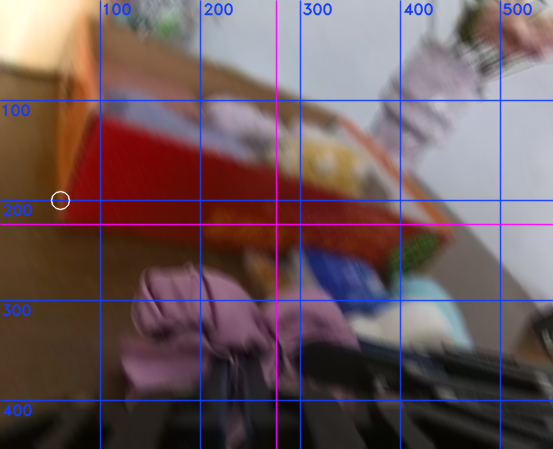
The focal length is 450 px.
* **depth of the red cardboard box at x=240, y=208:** 276mm
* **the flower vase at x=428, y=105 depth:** 686mm
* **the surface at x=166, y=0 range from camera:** 1930mm
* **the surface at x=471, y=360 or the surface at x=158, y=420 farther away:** the surface at x=471, y=360
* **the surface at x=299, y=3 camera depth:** 1418mm
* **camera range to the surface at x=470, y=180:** 860mm
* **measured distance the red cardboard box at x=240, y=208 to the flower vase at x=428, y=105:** 522mm
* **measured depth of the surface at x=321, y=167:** 426mm
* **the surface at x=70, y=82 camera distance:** 294mm
